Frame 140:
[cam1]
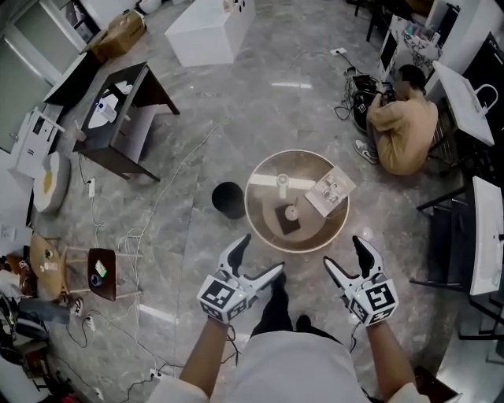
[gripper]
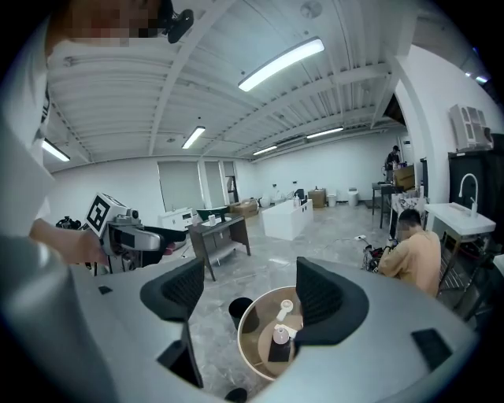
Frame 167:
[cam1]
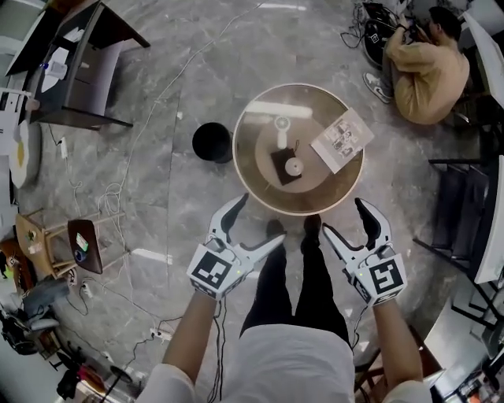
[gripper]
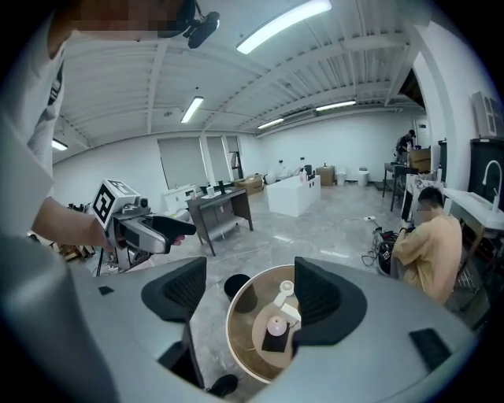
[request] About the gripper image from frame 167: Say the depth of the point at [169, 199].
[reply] 317 cm
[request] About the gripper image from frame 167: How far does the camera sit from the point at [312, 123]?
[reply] 412 cm
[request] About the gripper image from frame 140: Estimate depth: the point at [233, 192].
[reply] 606 cm
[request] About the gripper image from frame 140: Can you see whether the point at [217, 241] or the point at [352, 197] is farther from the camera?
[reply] the point at [352, 197]
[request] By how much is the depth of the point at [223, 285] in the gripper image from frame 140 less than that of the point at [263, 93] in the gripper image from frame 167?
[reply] 118 cm
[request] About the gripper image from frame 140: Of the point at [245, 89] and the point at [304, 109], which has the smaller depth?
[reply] the point at [245, 89]
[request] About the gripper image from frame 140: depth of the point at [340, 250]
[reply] 155 cm
